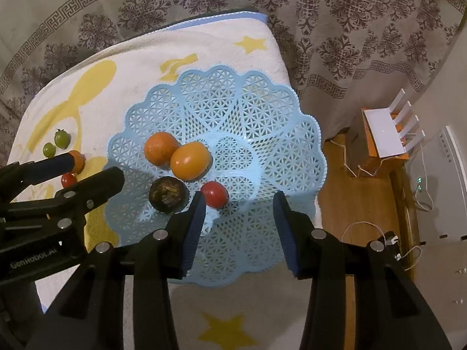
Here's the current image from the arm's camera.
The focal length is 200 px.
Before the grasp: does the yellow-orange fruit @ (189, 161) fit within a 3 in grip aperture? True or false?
true
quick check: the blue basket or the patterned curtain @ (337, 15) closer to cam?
The blue basket.
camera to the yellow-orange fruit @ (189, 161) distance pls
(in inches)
It's roughly 7.6 in from the lens.
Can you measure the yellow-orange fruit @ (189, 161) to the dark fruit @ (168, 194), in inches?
The distance is about 1.6 in.
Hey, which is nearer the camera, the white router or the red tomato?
The red tomato, by the look of it.
